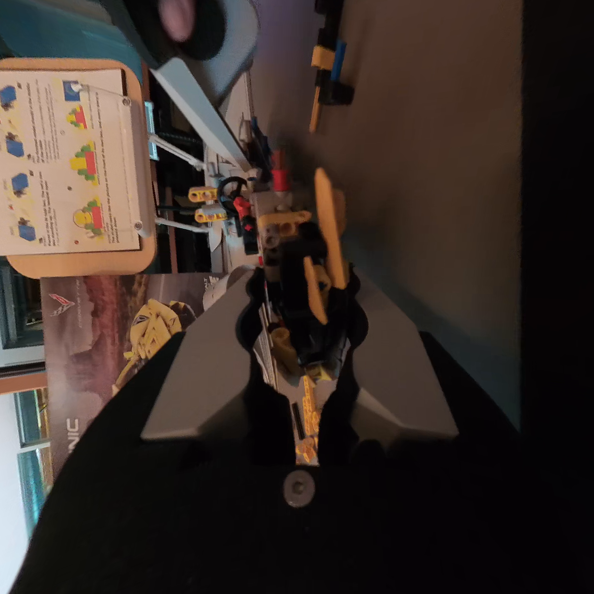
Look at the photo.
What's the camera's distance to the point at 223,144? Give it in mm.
I'd estimate 161 millimetres.
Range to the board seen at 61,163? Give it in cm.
It's roughly 44.6 centimetres from the lens.
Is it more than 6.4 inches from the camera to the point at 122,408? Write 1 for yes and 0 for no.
0
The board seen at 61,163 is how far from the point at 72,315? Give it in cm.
Roughly 25.2 centimetres.
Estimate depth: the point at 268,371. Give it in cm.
Maybe 29.7 centimetres.
